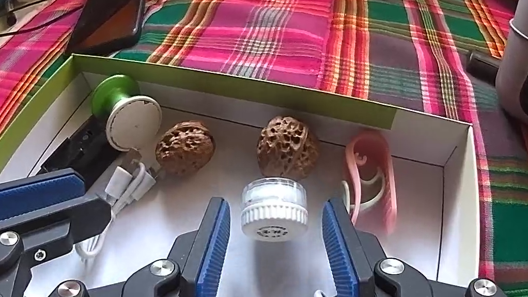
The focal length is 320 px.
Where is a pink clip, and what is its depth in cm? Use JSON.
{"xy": [371, 178], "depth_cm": 13.4}
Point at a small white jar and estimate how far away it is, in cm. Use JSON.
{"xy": [274, 208], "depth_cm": 11.6}
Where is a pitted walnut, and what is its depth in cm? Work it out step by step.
Location: (287, 147)
Opposite edges: (257, 143), (319, 150)
Apparent size = √((319 - 257)² + (150 - 143)²) = 62 px
Actual size ≈ 2.8 cm
Depth = focal length · actual size / apparent size = 320 · 2.8 / 62 = 14.5 cm
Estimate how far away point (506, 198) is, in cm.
13.7
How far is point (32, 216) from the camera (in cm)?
8.8
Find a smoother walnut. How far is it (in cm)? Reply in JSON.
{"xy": [185, 147], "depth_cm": 14.2}
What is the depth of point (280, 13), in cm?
25.4
